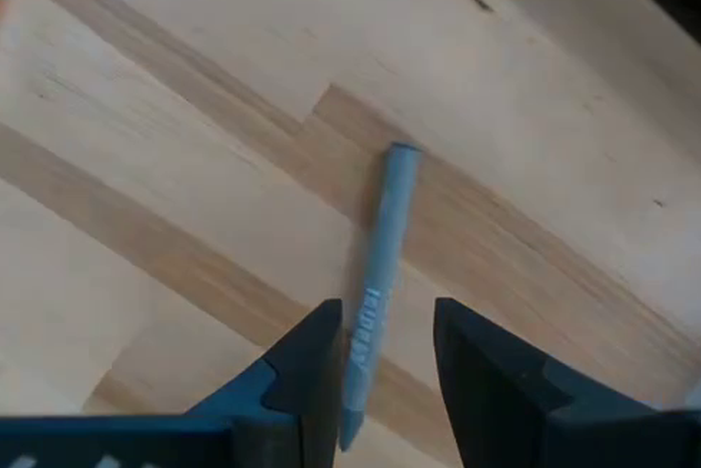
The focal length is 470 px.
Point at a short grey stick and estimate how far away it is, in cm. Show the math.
Location: (377, 286)
Edge pixels: (345, 450), (404, 144)
Apparent span = sqrt((404 - 345)^2 + (450 - 144)^2) = 312 px
True span: about 8.8 cm
Distance from the camera = focal length * true span / apparent span = 470 * 8.8 / 312 = 13.3 cm
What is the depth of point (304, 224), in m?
0.125
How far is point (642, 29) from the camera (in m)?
0.124
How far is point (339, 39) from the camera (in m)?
0.118
